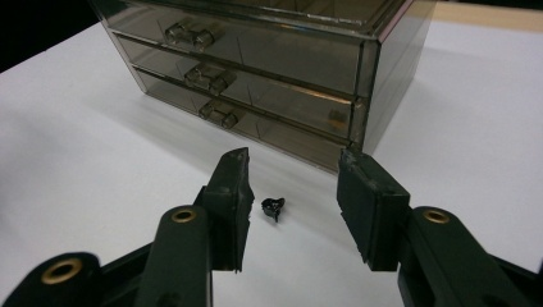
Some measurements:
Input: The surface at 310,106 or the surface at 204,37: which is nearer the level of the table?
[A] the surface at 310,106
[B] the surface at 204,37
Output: [A] the surface at 310,106
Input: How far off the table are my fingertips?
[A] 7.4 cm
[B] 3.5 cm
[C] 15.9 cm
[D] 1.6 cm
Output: [A] 7.4 cm
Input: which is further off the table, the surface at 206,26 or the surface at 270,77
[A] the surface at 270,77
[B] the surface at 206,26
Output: [B] the surface at 206,26
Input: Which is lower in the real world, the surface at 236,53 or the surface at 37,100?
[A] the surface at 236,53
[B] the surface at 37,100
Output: [B] the surface at 37,100
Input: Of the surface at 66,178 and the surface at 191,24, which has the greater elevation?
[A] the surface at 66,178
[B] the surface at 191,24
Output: [B] the surface at 191,24
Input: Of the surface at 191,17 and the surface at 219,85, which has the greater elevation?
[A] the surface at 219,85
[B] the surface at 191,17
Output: [B] the surface at 191,17
